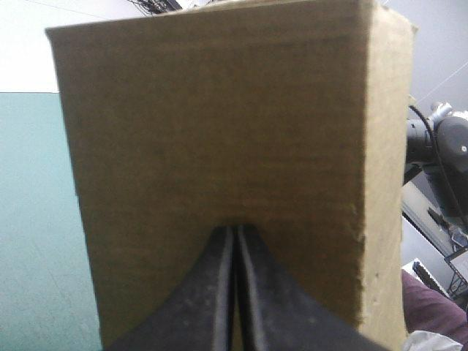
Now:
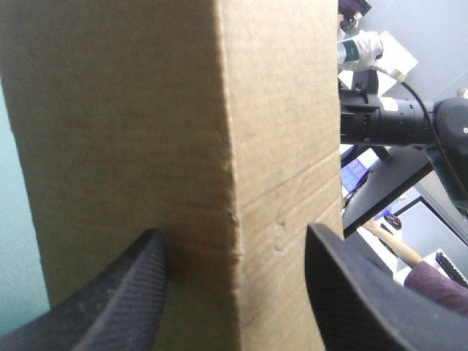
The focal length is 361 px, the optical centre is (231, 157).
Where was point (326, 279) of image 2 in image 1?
on the gripper
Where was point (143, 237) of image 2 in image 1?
on the gripper
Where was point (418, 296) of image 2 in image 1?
on the gripper
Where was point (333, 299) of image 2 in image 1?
on the gripper
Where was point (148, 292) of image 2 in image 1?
on the gripper
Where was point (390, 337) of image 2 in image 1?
on the gripper
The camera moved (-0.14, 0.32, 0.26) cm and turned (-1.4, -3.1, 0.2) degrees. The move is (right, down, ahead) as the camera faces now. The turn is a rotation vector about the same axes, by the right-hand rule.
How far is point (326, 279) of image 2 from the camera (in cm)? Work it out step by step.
Match in image 1: it moves with the camera, so can't triangulate
Depth by eye ≈ 9.7 cm
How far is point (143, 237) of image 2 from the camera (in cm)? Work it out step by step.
Match in image 1: it moves with the camera, so can't triangulate
Depth by eye ≈ 10.8 cm
